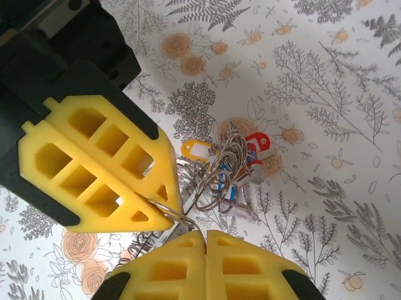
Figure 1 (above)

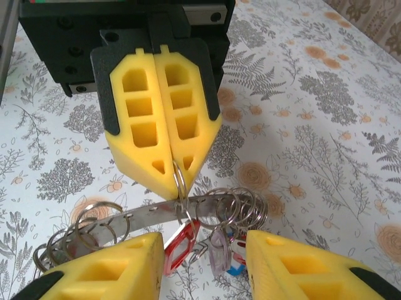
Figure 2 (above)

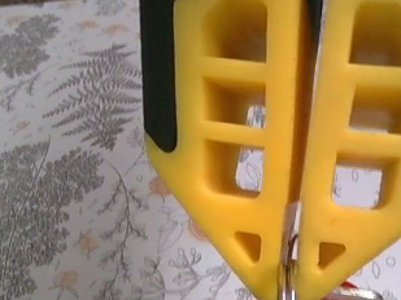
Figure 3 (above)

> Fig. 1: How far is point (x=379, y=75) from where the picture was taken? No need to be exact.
It's about 25 centimeters away.
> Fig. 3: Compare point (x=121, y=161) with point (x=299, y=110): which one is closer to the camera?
The closer one is point (x=299, y=110).
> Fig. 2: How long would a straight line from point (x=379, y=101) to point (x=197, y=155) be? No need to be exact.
I'd say 44 centimeters.
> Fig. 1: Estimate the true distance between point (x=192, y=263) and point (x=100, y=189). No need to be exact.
They're about 5 centimeters apart.
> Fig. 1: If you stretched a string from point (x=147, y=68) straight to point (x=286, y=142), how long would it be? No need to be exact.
About 19 centimeters apart.
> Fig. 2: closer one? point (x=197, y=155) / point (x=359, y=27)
Going with point (x=197, y=155).
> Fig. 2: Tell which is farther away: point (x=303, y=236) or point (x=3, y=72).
Point (x=3, y=72) is deeper.
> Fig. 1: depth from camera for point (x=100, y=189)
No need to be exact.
That's 9 centimeters.
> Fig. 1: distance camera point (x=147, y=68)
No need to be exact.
Maybe 31 centimeters.
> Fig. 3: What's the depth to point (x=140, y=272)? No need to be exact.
Somewhere near 34 centimeters.
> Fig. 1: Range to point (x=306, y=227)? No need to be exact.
Roughly 21 centimeters.
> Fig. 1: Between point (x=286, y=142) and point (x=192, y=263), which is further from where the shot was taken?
Probably point (x=286, y=142).
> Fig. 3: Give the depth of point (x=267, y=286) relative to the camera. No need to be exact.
Somewhere near 9 centimeters.
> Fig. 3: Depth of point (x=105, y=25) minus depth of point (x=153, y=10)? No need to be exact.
50 centimeters, approximately.
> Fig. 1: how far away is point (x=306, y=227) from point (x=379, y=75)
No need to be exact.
Roughly 17 centimeters in a straight line.
